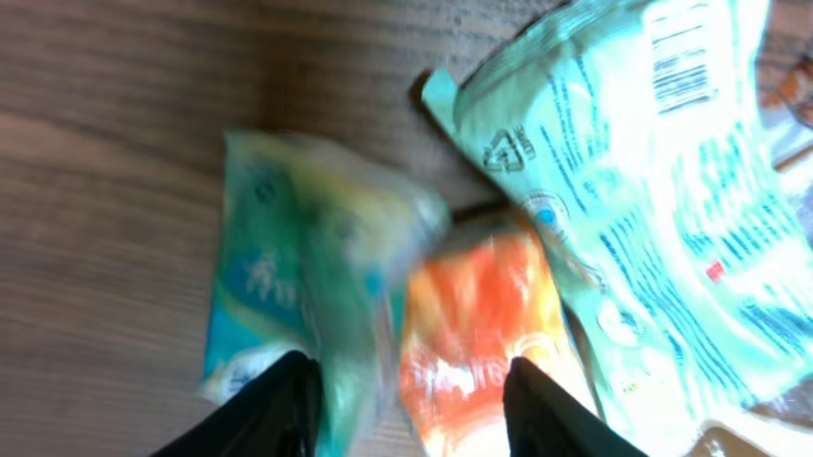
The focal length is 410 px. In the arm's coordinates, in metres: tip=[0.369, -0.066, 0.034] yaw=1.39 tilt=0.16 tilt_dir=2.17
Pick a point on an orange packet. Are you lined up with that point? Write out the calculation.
Orange packet: pixel (484, 319)
Going straight down, the gripper lands at: (399, 349)
Offset right in the image ≈ 0.022 m
Offset up in the image ≈ 0.006 m
Image right, in the arm's axes = (cos(yaw), sin(yaw)) = (cos(1.39), sin(1.39)) = (0.180, 0.984)
Image up, in the arm's axes = (-sin(yaw), cos(yaw)) = (-0.984, 0.180)
Move = offset right * image right + offset up * image up = 0.022 * (0.180, 0.984) + 0.006 * (-0.984, 0.180) = (-0.002, 0.023) m
Goal = tip + move = (0.369, -0.066) + (-0.002, 0.023) = (0.367, -0.043) m
Length of the move = sqrt((-0.002)^2 + 0.023^2) = 0.023 m
Lined up (within 0.02 m)? 0.023 >= 0.02, so no
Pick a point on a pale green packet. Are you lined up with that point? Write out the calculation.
Pale green packet: pixel (602, 118)
Going straight down, the gripper lands at: (399, 349)
Offset right in the image ≈ 0.048 m
Offset up in the image ≈ 0.056 m
Image right, in the arm's axes = (cos(yaw), sin(yaw)) = (cos(1.39), sin(1.39)) = (0.180, 0.984)
Image up, in the arm's axes = (-sin(yaw), cos(yaw)) = (-0.984, 0.180)
Move = offset right * image right + offset up * image up = 0.048 * (0.180, 0.984) + 0.056 * (-0.984, 0.180) = (-0.046, 0.057) m
Goal = tip + move = (0.369, -0.066) + (-0.046, 0.057) = (0.323, -0.009) m
Length of the move = sqrt((-0.046)^2 + 0.057^2) = 0.073 m
Lined up (within 0.02 m)? 0.073 >= 0.02, so no
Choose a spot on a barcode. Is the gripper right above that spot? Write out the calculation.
Barcode: pixel (681, 84)
Going straight down, the gripper lands at: (399, 349)
Offset right in the image ≈ 0.067 m
Offset up in the image ≈ 0.064 m
Image right, in the arm's axes = (cos(yaw), sin(yaw)) = (cos(1.39), sin(1.39)) = (0.180, 0.984)
Image up, in the arm's axes = (-sin(yaw), cos(yaw)) = (-0.984, 0.180)
Move = offset right * image right + offset up * image up = 0.067 * (0.180, 0.984) + 0.064 * (-0.984, 0.180) = (-0.051, 0.077) m
Goal = tip + move = (0.369, -0.066) + (-0.051, 0.077) = (0.318, 0.011) m
Length of the move = sqrt((-0.051)^2 + 0.077^2) = 0.092 m
Lined up (within 0.02 m)? 0.092 >= 0.02, so no
